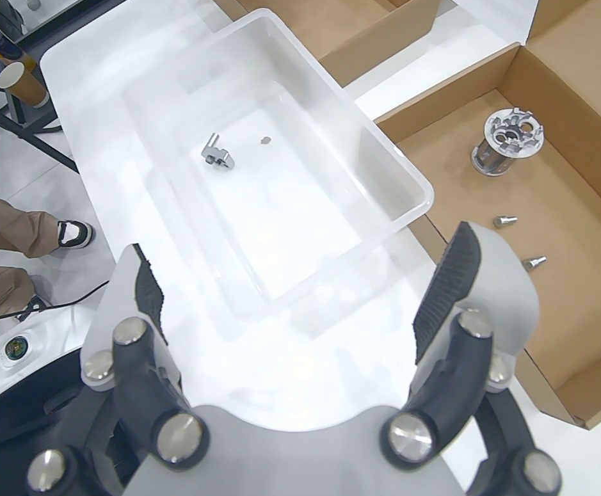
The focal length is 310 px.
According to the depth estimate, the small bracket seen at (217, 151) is 38.1 cm from the camera.
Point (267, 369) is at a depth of 33.3 cm.
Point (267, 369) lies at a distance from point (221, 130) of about 29.6 cm.
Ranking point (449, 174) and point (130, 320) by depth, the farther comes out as point (449, 174).
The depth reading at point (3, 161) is 126.7 cm.
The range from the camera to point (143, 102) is 34.8 cm.
